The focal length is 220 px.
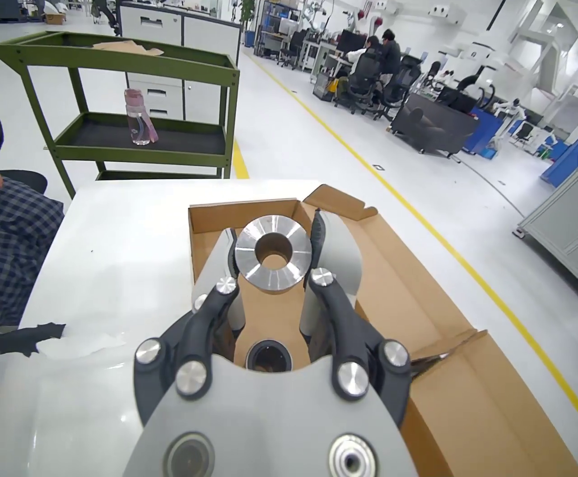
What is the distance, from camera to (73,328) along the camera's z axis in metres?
0.268

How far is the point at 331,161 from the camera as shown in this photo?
6.439ft

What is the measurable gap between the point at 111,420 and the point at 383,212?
1.676 metres

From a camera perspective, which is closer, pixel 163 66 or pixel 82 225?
pixel 82 225

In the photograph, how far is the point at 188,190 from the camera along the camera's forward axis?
0.489 m

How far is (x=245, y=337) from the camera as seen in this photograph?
0.300 meters

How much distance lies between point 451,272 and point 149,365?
1.641 meters

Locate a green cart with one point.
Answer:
(121,95)

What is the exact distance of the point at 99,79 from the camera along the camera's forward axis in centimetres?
225.7

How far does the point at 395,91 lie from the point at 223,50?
9.058 ft

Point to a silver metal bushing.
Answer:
[273,258]

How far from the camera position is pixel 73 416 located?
20.9 centimetres

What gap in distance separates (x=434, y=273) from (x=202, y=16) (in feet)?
6.687

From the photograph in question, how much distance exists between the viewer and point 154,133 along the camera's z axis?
0.913m

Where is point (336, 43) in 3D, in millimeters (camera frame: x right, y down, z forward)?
(872, -2942, 3200)

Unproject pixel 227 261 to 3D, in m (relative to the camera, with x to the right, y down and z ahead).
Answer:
(-0.026, 0.015, 0.104)

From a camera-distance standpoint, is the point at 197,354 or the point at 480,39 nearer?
the point at 197,354

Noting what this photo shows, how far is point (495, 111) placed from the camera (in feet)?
8.691
